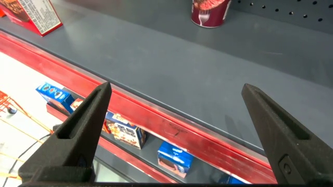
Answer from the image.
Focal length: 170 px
Q: What's the depth of pixel (323, 125) in this frame (millimetres)? Tell me briefly.
A: Close to 242 millimetres.
Q: Which is closer to where the photo was taken from, pixel (164, 14) or pixel (238, 98)? Tell me briefly.
A: It looks like pixel (238, 98) is nearer.
Q: Camera distance of pixel (208, 65) (millimetres)? Tell me briefly.
A: About 293 millimetres.
Q: What's the distance from my viewpoint to the grey shelf at pixel (172, 67) (millimetres)? Tell me briefly.
A: About 288 millimetres.
Q: Does pixel (214, 171) or pixel (312, 112) sit farther from the camera? Tell me briefly.
A: Looks like pixel (214, 171).
Q: the depth at pixel (114, 38) (millimetres)? Tell me briefly.
A: The depth is 330 millimetres.
Q: how far apart the grey shelf at pixel (172, 67) and pixel (323, 125)
Measure in millimetres. Tell me briefly.
A: Just about 241 millimetres.
